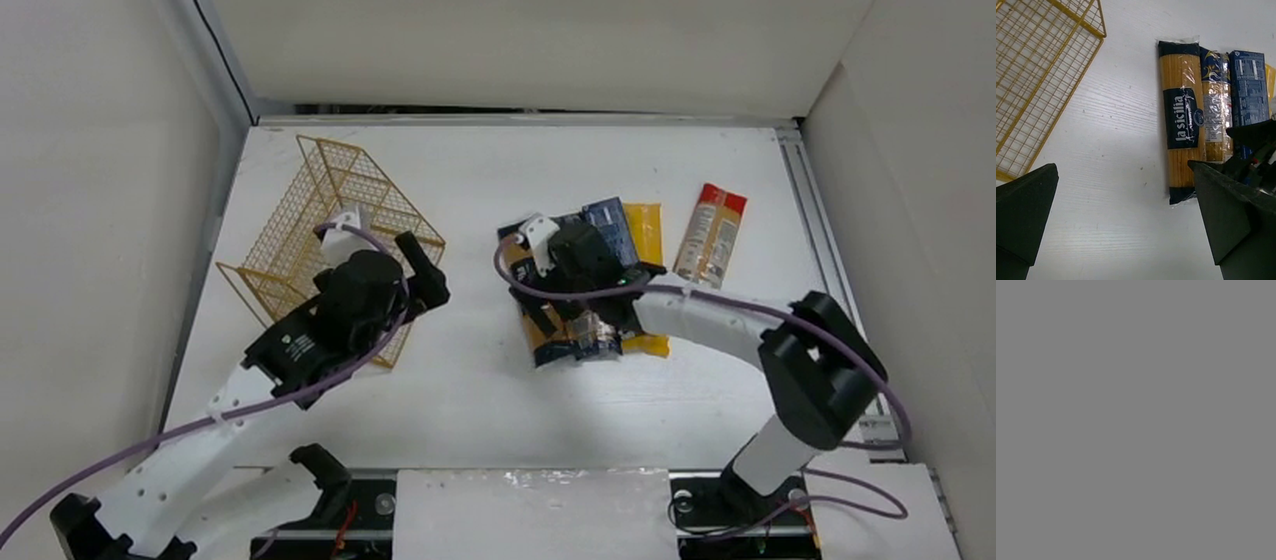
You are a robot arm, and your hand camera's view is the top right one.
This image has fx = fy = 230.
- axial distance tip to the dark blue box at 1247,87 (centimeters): 27.6
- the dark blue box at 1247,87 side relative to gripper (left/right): right
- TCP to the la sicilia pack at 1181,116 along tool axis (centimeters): 19.4
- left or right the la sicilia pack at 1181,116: right
